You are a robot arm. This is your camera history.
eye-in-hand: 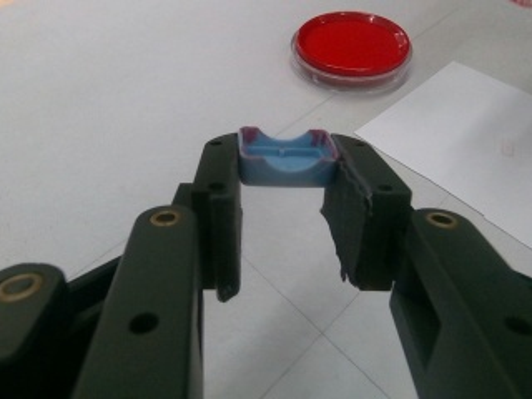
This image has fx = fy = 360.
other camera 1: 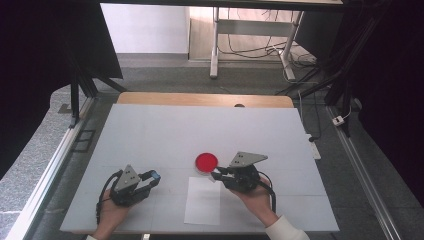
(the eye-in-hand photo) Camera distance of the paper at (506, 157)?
19.7cm
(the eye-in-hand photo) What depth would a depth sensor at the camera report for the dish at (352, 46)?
24.4cm
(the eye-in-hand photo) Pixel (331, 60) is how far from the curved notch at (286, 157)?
17.2cm
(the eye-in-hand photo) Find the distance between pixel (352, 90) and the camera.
23.2cm
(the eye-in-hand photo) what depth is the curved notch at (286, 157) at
8.5cm
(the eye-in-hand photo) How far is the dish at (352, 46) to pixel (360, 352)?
19.5cm
